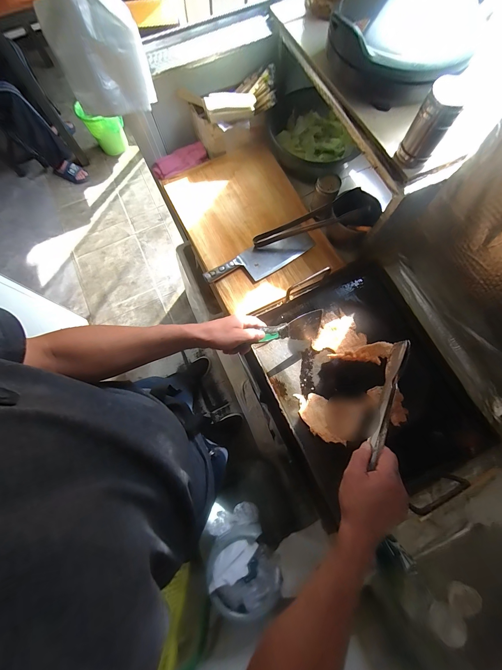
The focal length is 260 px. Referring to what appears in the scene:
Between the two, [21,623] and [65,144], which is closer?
[21,623]

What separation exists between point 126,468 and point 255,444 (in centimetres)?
110.7

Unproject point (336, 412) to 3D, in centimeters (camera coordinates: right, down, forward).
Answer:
(20.2, 18.3, 62.3)

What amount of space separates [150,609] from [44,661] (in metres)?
0.104

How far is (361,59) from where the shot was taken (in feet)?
1.658

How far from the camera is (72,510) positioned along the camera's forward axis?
20.6 centimetres

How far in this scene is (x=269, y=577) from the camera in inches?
26.75

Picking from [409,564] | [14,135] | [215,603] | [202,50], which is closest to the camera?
[409,564]

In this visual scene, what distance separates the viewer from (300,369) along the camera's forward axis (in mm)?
656

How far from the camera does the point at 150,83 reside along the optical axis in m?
0.578

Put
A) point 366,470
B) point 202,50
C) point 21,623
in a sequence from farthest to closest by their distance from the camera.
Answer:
point 202,50 > point 366,470 > point 21,623

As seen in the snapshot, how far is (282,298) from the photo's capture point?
677 millimetres

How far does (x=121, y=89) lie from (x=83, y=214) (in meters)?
1.551

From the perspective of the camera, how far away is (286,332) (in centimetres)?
56.1

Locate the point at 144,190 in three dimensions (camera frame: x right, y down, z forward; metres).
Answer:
(-0.723, -0.981, 1.799)

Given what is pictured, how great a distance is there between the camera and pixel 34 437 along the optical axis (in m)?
0.215

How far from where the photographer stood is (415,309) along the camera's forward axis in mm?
719

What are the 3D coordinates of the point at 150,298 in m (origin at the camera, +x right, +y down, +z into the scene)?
(-0.600, -0.220, 1.579)

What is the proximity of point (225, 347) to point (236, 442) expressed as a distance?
2.940 ft

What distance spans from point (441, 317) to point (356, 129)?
19.49 inches

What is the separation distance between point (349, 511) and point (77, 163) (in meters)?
2.525

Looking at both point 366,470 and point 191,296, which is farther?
point 191,296

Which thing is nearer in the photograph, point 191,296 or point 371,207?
point 371,207
